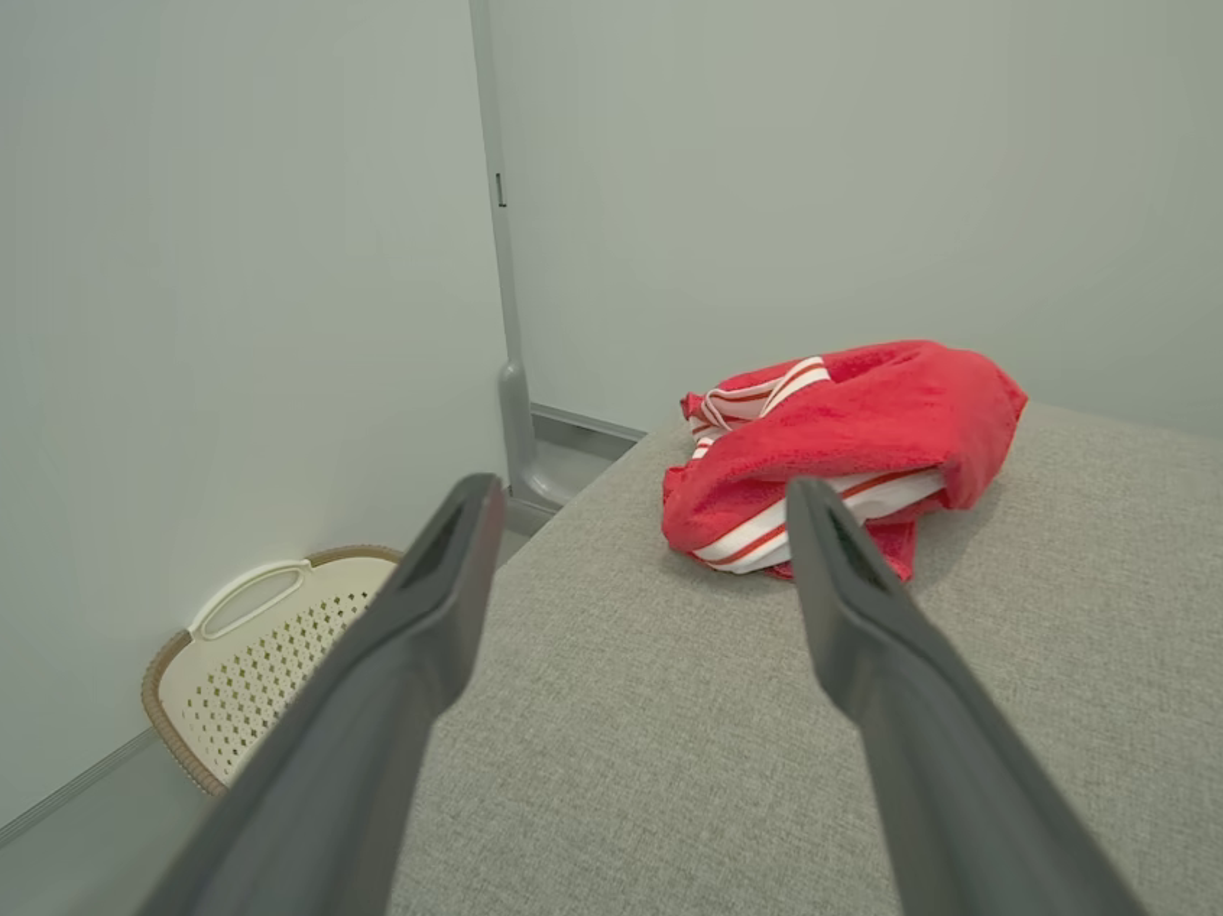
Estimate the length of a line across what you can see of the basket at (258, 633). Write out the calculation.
Actual span ~ 20.4 cm
Edges: (170, 749), (319, 554)
Span in pixels = sqrt((319 - 170)**2 + (749 - 554)**2) = 245 px
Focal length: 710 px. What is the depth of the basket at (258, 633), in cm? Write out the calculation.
Distance = focal length * actual span / span in pixels = 710 * 20.4 / 245 = 59.1 cm
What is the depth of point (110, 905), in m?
0.518
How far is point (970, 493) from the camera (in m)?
0.315
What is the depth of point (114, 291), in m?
0.474
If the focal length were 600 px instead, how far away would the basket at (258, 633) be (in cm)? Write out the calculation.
Distance = focal length * actual span / span in pixels = 600 * 20.4 / 245 = 50.0 cm
